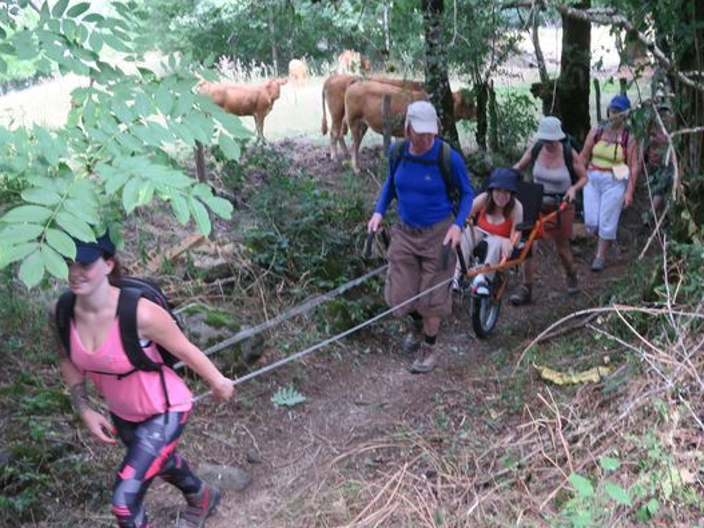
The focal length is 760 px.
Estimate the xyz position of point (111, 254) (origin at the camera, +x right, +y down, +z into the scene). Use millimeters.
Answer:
(-1029, -40, 3256)

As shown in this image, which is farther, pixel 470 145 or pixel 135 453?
pixel 470 145

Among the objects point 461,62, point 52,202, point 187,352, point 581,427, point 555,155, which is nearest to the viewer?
point 52,202

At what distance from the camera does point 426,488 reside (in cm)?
411

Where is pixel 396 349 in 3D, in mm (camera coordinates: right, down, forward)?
(407, 789, 7015)

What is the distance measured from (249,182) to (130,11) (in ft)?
18.8

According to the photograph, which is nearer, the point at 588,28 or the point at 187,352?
the point at 187,352

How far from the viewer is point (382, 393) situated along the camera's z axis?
20.2ft

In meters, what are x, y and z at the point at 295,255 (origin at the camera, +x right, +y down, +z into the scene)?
(-0.54, -0.08, 7.38)

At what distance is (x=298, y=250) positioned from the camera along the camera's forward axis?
7.43 meters

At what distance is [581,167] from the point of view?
295 inches

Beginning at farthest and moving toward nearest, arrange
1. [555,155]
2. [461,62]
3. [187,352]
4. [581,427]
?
[461,62] → [555,155] → [581,427] → [187,352]

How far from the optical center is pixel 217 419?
18.4 ft

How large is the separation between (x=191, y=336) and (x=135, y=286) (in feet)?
8.83

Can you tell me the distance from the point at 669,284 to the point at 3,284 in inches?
199

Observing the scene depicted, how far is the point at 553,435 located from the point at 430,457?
737 mm

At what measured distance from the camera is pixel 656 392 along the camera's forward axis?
4.04 meters

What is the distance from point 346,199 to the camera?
8617mm

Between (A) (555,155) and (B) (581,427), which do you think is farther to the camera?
(A) (555,155)

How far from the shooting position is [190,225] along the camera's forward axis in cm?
849

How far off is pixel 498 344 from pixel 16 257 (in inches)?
207

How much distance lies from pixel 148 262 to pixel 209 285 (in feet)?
1.94

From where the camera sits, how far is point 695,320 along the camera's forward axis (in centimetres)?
458
